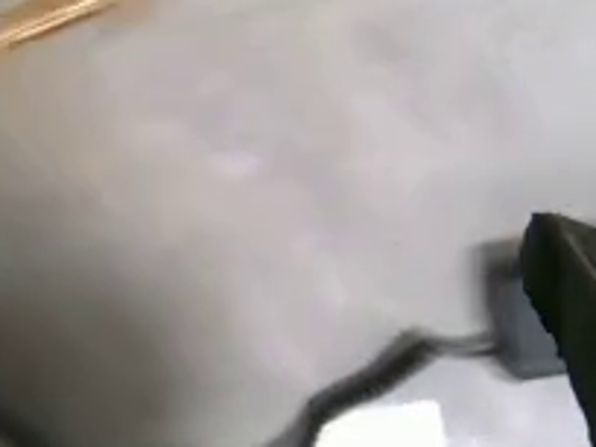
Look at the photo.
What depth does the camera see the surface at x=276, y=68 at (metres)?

Roughly 0.837 metres from the viewpoint.

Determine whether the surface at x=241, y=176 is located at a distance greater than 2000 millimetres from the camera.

no

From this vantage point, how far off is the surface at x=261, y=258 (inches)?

33.0 inches or so.

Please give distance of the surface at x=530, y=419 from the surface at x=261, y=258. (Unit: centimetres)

26.2 centimetres or so.

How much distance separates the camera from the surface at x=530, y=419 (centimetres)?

Depth: 85.8 centimetres.

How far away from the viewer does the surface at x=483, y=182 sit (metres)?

Approximately 0.858 metres.

